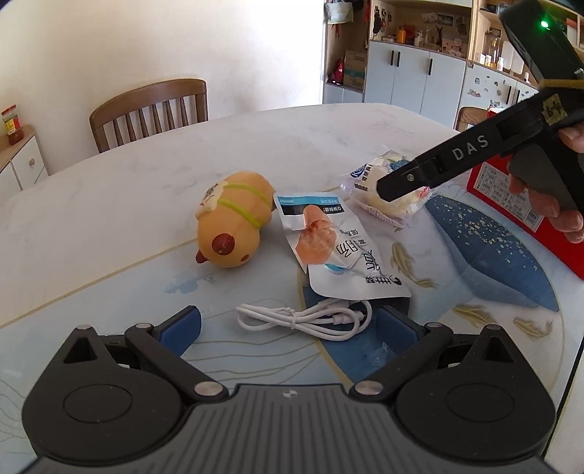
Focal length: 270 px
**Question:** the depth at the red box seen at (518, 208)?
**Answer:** 23.1 cm

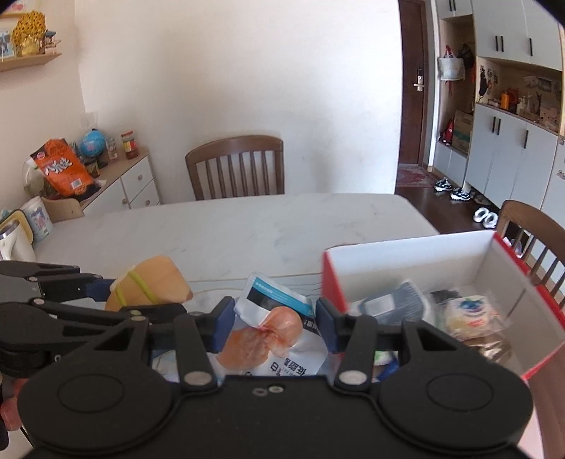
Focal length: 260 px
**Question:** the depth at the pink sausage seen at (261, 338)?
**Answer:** 12.7 cm

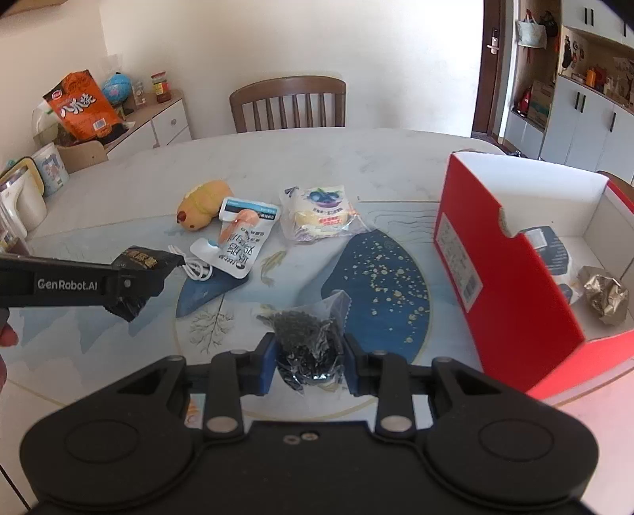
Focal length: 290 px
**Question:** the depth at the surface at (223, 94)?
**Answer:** 105.0 cm

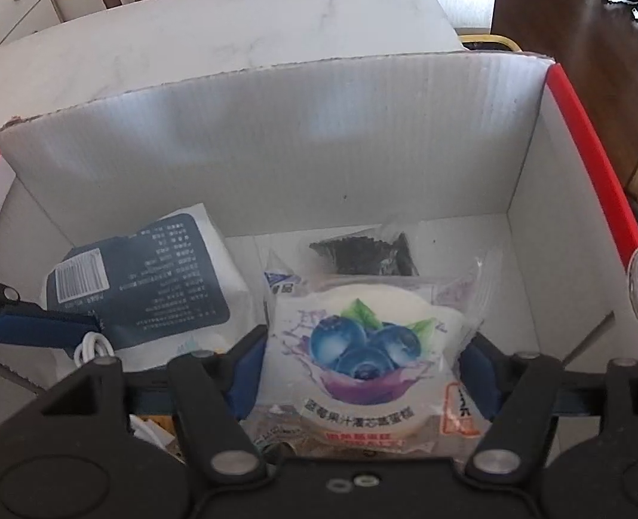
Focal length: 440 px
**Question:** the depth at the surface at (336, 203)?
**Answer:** 23.5 cm

